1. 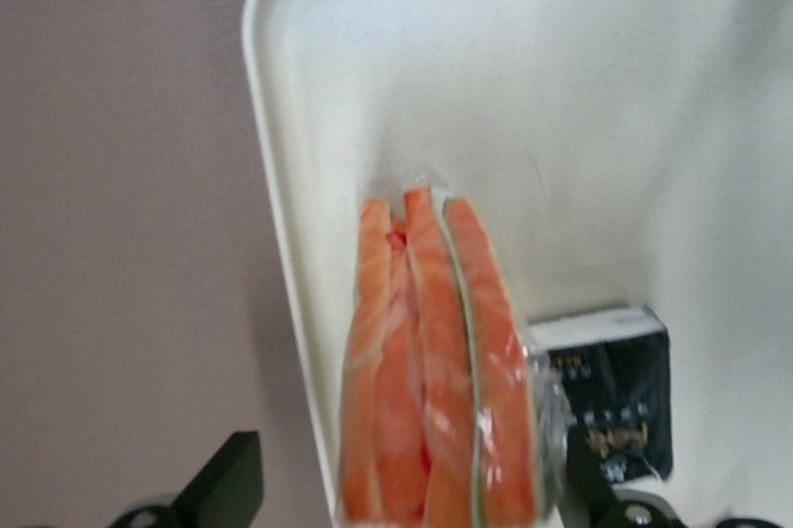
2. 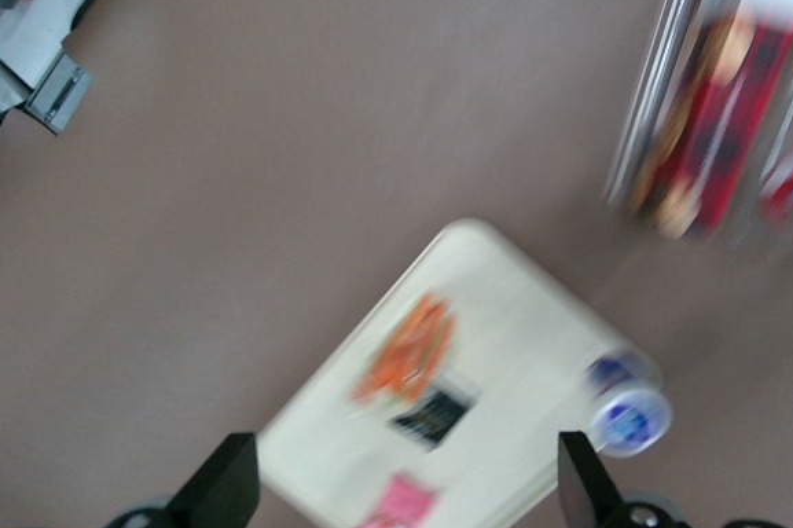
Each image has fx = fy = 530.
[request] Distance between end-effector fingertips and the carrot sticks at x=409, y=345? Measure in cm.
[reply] 38.0 cm
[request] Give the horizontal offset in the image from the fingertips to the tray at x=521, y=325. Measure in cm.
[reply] 8.1 cm right
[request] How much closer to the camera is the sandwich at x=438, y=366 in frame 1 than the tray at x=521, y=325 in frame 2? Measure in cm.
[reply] 38.2 cm
